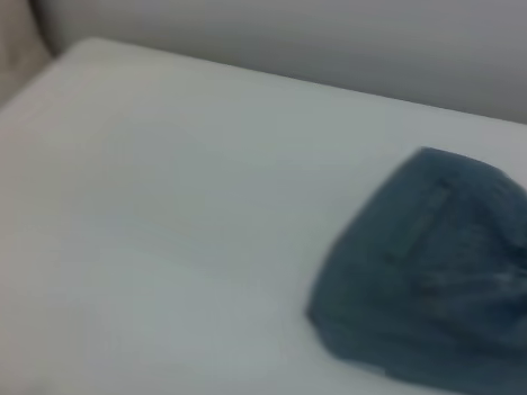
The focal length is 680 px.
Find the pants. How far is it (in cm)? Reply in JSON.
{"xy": [469, 293], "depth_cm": 56.5}
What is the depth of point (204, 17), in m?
1.005
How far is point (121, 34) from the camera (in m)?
1.125
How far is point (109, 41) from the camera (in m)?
1.080
